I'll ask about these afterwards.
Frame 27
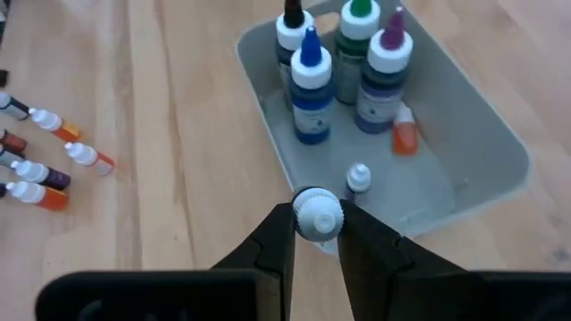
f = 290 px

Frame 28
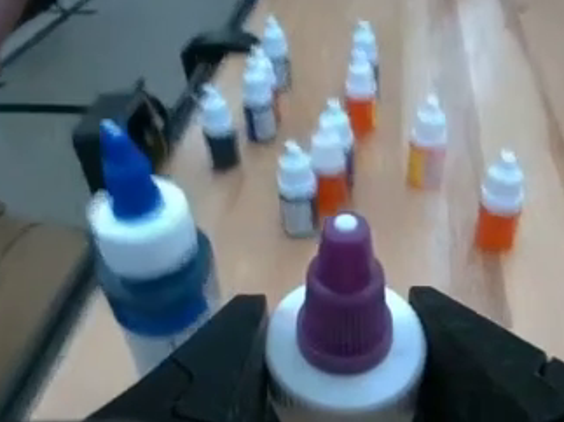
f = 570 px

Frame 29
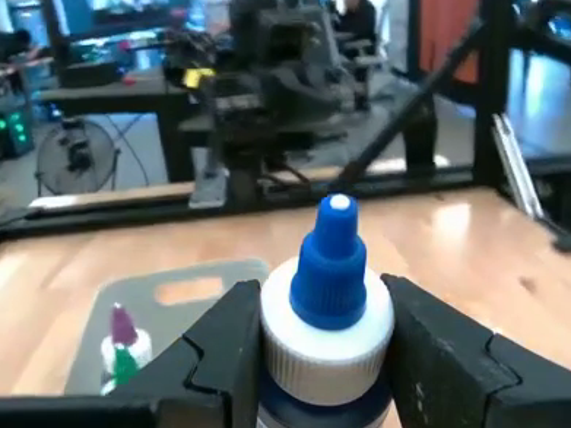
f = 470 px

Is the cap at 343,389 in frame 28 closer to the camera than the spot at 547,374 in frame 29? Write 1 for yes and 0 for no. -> 0
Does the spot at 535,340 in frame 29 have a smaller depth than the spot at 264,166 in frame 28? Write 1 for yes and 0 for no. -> 0
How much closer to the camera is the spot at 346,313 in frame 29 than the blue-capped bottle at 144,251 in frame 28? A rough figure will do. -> 7 cm.
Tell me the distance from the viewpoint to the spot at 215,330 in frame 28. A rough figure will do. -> Approximately 8 cm.
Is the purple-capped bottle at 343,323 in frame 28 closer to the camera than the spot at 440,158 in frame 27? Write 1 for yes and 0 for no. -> 1
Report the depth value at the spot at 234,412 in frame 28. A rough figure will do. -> Approximately 7 cm.
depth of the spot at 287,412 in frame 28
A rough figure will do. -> Approximately 9 cm.
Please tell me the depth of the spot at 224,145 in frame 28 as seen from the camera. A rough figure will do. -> Approximately 32 cm.
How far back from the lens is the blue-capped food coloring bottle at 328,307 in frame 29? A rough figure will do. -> Approximately 8 cm.
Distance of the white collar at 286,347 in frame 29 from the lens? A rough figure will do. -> Approximately 8 cm.
